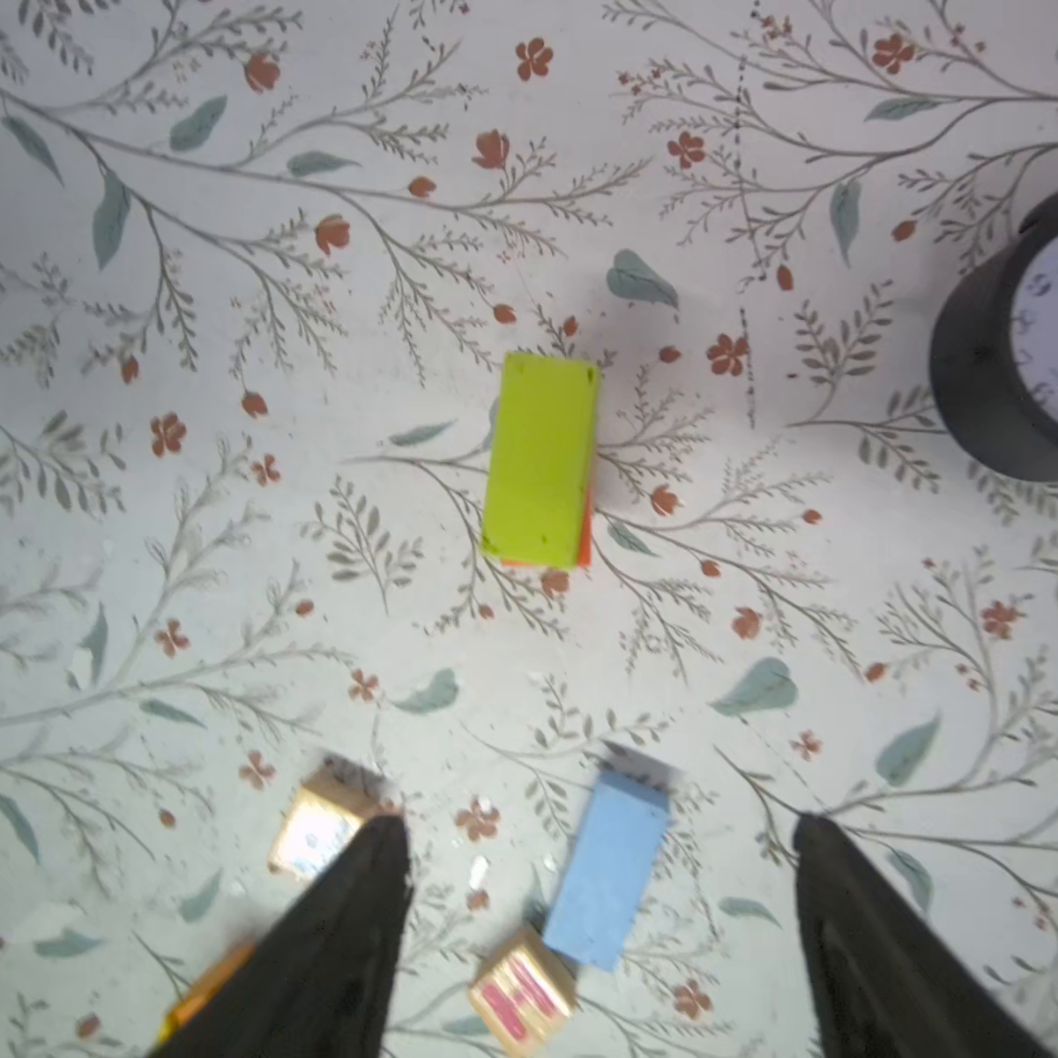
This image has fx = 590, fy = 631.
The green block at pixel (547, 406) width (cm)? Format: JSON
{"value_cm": 3.0}
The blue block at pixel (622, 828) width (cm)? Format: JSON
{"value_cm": 2.9}
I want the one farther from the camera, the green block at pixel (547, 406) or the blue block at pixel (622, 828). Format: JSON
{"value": "blue block"}
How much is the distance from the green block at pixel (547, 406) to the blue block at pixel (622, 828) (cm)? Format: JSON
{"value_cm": 14.7}
